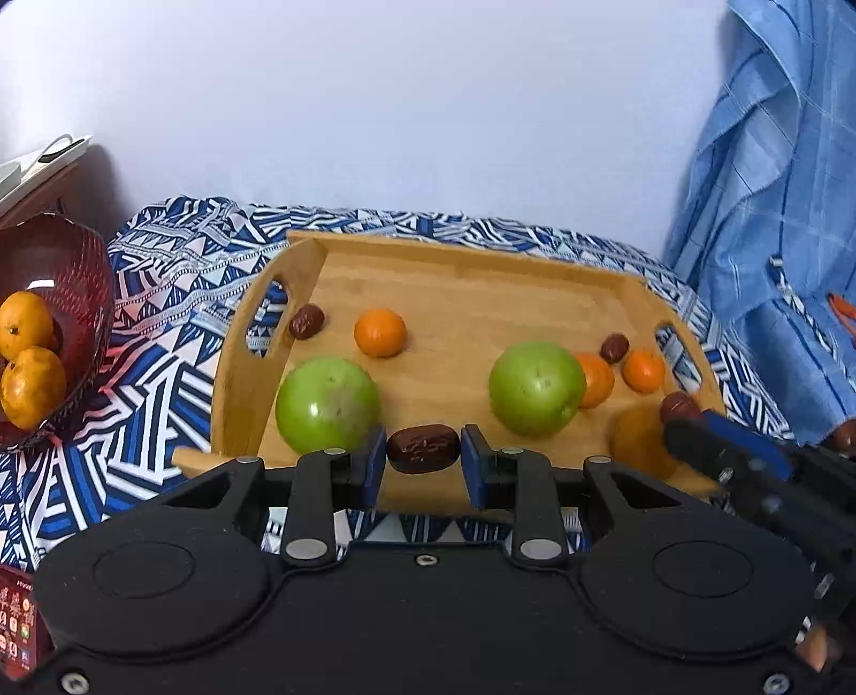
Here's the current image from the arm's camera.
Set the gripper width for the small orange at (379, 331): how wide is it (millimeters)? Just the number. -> 36
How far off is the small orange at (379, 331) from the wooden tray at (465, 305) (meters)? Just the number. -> 0.098
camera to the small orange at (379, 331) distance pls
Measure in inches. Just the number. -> 10.3
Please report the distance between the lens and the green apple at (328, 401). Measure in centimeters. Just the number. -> 18.2
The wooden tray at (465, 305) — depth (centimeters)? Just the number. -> 33.4
